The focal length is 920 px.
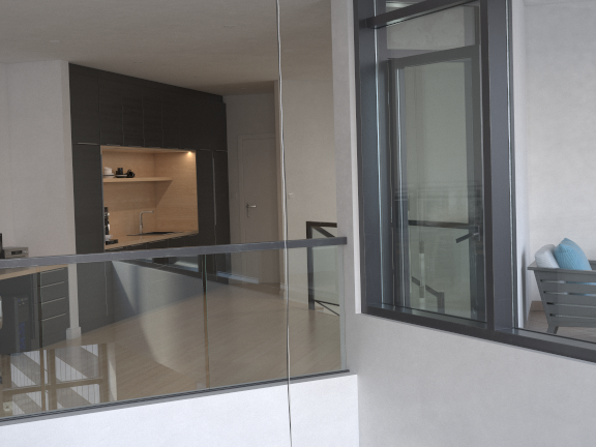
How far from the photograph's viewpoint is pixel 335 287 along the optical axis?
6.07 meters

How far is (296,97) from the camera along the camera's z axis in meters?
11.3

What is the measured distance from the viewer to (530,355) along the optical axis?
4.63 meters

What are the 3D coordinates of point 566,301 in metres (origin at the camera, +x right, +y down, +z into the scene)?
(1.33, 0.39, 4.63)

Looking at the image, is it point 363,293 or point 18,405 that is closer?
point 18,405

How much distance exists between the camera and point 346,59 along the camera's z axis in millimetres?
5972

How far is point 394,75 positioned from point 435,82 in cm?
41

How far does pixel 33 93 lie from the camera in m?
8.80

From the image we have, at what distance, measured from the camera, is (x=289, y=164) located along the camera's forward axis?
11328 millimetres

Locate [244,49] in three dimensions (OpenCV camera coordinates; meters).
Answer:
(-0.49, -1.61, 8.45)

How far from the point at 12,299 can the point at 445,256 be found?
2497 mm

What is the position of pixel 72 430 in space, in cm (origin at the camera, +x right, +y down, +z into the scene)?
(-127, 117, 513)

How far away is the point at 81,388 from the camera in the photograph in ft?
17.2

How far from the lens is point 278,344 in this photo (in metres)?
5.87

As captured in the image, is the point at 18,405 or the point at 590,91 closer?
the point at 590,91

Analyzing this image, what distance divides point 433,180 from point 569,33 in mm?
1305

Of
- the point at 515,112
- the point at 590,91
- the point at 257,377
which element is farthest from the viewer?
the point at 257,377

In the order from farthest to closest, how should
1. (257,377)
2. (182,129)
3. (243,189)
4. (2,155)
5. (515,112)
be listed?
1. (243,189)
2. (182,129)
3. (2,155)
4. (257,377)
5. (515,112)

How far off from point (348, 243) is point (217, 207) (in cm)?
682

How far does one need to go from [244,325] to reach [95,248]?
4001 mm

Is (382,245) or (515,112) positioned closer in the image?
(515,112)

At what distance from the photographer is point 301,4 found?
20.9 ft

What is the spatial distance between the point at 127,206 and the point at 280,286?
5881mm
